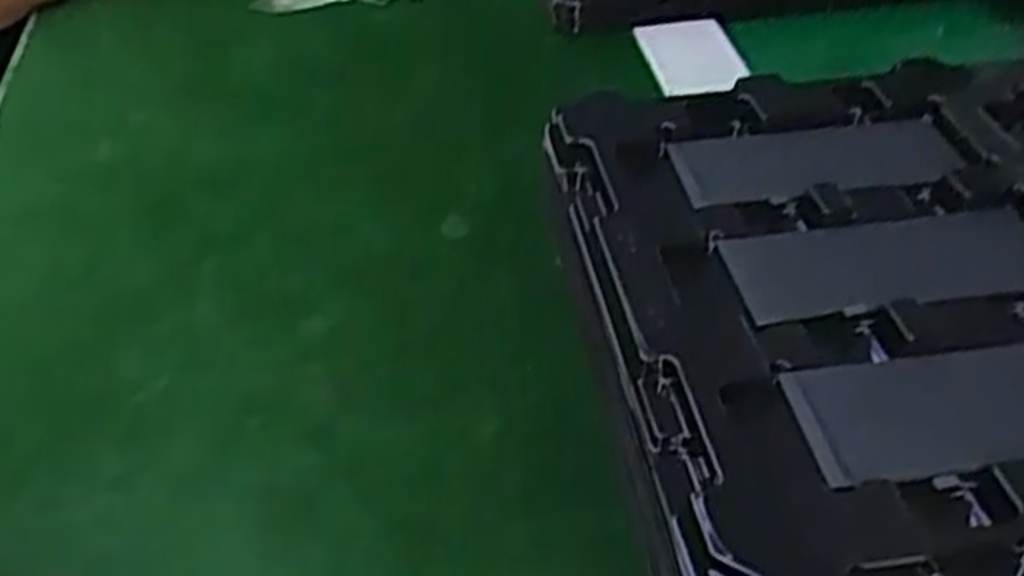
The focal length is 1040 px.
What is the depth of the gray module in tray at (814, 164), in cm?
34.1
